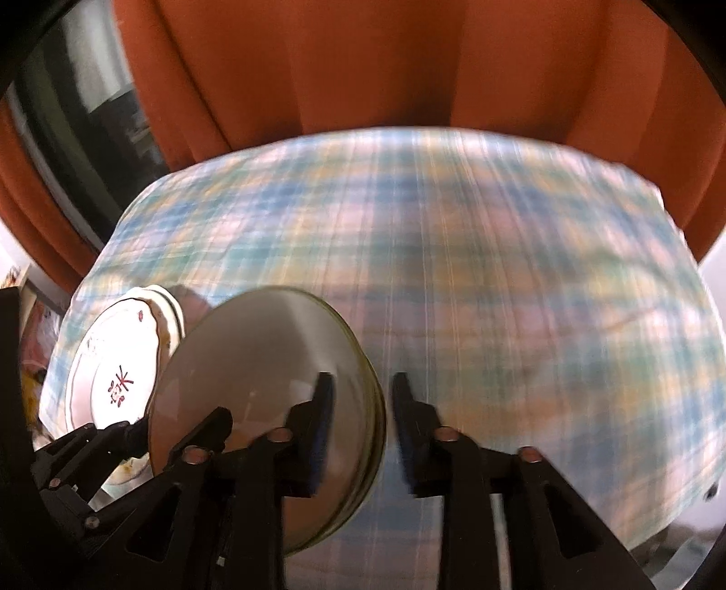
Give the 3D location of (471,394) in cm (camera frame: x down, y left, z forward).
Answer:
(6.2, -8.3, 19.3)

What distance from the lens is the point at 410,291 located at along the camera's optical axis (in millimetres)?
245

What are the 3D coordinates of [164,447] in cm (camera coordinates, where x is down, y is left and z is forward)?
(6.7, 9.8, 10.2)

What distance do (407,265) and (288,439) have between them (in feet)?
0.702

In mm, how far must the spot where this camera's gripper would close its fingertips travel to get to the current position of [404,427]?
50

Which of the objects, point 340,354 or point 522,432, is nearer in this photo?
point 340,354

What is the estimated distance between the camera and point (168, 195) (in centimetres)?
41.7

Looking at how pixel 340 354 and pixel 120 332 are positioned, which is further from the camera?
pixel 120 332

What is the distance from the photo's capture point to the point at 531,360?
0.651 ft

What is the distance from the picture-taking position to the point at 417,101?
1.183ft

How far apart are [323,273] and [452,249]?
0.425 ft

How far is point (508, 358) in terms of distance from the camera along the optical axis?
202mm

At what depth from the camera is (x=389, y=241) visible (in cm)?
27.8

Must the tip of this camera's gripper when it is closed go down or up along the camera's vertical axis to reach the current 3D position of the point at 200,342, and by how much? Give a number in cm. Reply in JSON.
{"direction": "up", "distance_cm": 2.1}

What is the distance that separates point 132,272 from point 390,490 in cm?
43.4

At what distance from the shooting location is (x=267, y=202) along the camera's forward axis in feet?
1.118

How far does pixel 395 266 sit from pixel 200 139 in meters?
0.491

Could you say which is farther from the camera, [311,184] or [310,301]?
[311,184]

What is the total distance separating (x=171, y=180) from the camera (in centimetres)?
45.0

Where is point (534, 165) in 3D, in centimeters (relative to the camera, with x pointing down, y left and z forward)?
(-23.1, -27.5, 33.7)

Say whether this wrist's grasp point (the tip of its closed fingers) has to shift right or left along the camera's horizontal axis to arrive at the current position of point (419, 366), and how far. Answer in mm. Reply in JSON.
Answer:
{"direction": "right", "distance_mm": 44}

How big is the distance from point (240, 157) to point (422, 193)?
349 mm

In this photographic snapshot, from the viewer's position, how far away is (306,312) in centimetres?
11.8

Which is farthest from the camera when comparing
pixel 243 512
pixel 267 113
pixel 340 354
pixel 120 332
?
pixel 267 113

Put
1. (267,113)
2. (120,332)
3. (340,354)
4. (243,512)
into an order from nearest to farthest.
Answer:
(243,512) → (340,354) → (120,332) → (267,113)

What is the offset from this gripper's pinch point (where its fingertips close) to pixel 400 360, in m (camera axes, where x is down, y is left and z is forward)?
(0.001, -0.030, 0.085)

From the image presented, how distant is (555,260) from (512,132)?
0.298m
